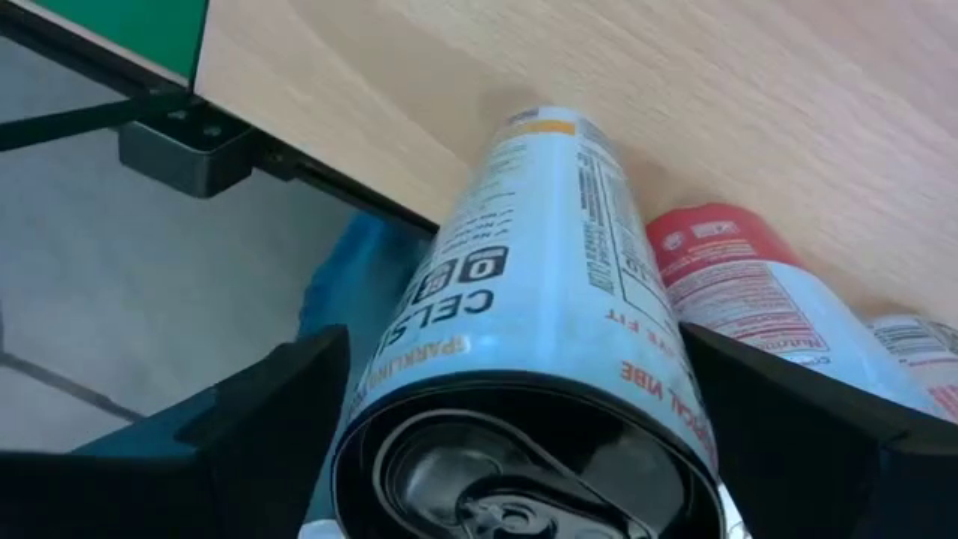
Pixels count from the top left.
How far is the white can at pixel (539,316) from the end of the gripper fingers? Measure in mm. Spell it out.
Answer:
Thirty-three millimetres
